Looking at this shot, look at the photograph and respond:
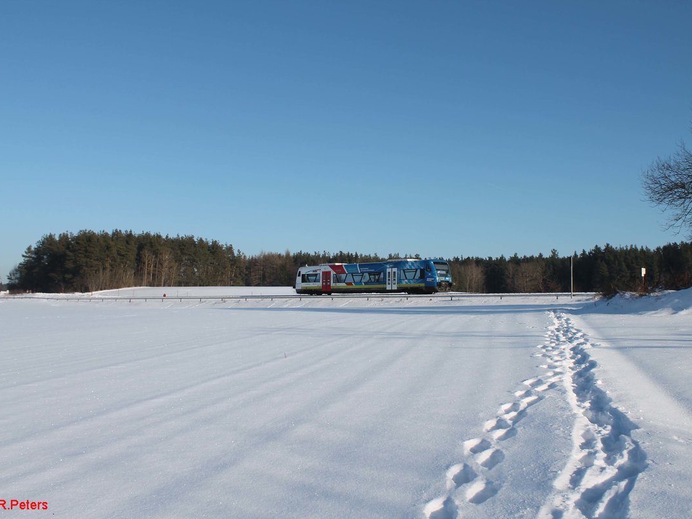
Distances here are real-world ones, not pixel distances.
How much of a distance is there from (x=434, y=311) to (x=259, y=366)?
1799 cm

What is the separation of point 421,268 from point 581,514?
36369 mm

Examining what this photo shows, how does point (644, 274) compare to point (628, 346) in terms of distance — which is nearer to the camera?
point (628, 346)

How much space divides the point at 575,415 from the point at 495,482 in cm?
208

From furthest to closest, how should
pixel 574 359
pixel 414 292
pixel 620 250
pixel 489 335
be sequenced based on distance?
pixel 620 250 > pixel 414 292 > pixel 489 335 > pixel 574 359

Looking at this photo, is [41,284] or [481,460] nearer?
[481,460]

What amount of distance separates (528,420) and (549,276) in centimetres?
7528

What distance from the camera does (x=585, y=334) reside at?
12655mm

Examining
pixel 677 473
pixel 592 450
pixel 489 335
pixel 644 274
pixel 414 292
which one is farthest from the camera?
pixel 414 292

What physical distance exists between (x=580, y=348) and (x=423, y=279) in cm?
2883

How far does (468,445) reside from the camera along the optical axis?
4.40 meters

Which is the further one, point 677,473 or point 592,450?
point 592,450

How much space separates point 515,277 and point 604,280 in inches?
605

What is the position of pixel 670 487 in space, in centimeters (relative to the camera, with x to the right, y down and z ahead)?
(213, 150, 332)

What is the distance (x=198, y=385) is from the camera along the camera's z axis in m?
7.18

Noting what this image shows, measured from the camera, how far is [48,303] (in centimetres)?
4659

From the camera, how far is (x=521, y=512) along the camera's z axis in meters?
3.10

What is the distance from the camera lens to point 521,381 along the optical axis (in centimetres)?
702

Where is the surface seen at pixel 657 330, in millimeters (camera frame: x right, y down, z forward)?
(7802, 1779, 12632)

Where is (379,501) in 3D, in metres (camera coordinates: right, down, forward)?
(0.22, 1.57, 3.33)

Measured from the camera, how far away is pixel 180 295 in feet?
181

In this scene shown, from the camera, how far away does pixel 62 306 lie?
41.4 meters

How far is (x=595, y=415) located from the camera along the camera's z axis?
17.1 feet
